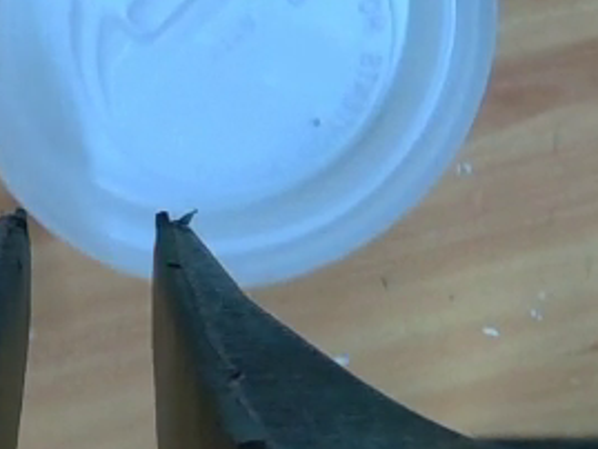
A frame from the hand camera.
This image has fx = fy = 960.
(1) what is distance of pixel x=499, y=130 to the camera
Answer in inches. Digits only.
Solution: 8.7
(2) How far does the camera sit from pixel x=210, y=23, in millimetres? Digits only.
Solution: 170
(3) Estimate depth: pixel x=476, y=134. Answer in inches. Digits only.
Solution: 8.7
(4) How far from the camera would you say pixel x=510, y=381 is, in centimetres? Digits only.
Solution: 24.4
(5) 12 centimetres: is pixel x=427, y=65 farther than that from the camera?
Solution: Yes
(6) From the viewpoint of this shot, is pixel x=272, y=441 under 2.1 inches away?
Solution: No
